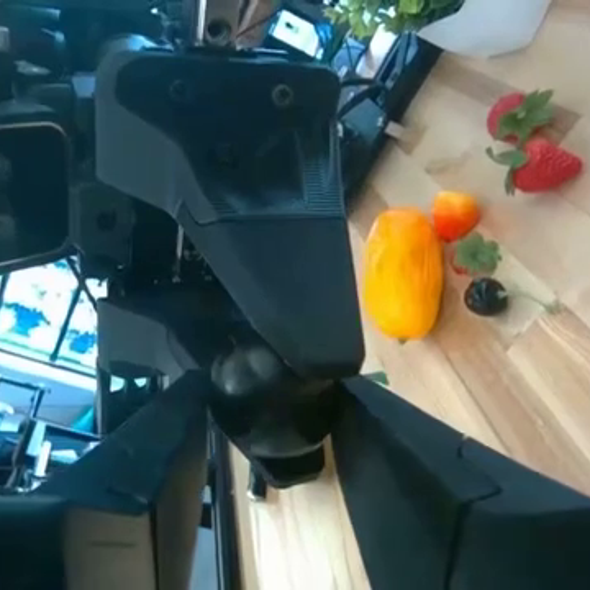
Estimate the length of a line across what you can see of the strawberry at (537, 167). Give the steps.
Actual size ≈ 3.0 cm
Opposite edges: (531, 140), (542, 190)
Apparent size = sqrt((542 - 531)^2 + (190 - 140)^2) = 51 px
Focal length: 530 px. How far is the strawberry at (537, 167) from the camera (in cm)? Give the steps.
Depth = focal length * actual size / apparent size = 530 * 3.0 / 51 = 31.2 cm
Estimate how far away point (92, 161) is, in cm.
15.2
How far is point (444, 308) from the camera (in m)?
0.380
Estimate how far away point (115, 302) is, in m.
0.148
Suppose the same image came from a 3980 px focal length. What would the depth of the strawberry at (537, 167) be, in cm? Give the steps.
Depth = focal length * actual size / apparent size = 3980 * 3.0 / 51 = 234.1 cm
